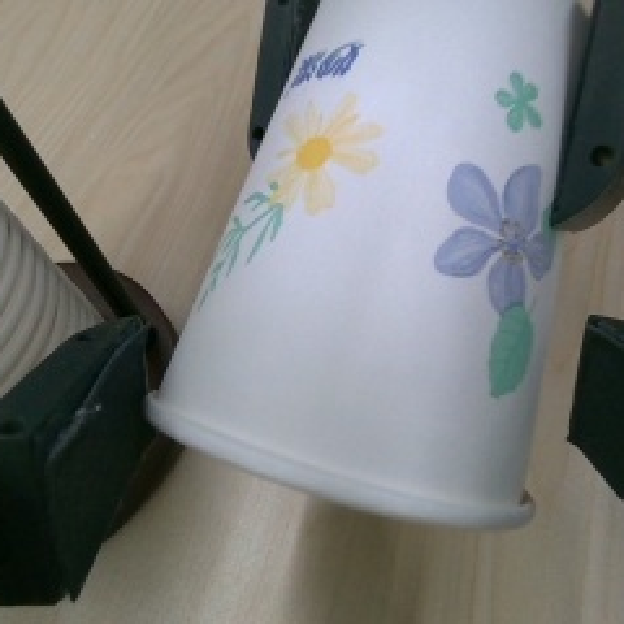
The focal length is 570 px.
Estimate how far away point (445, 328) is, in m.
0.074
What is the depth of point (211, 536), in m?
0.155
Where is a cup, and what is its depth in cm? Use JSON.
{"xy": [378, 284], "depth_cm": 7.4}
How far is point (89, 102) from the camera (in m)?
0.279
